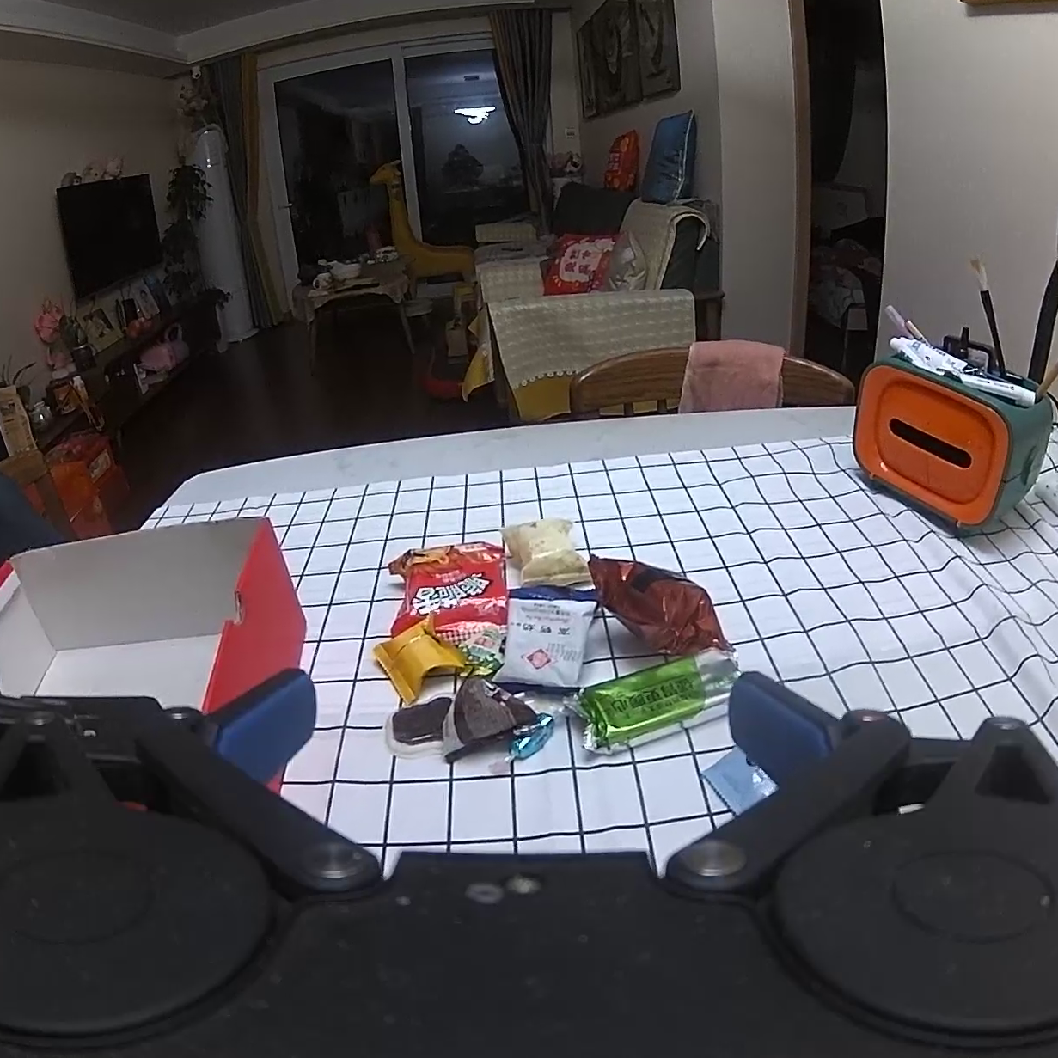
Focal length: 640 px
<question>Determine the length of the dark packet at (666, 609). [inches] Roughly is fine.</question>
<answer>4 in</answer>
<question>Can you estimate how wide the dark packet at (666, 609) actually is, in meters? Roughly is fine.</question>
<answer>0.05 m</answer>
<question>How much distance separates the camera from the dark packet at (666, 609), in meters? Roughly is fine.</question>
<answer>0.42 m</answer>
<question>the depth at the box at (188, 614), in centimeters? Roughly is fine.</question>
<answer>50 cm</answer>
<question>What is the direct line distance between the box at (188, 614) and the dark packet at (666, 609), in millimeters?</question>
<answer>393 mm</answer>
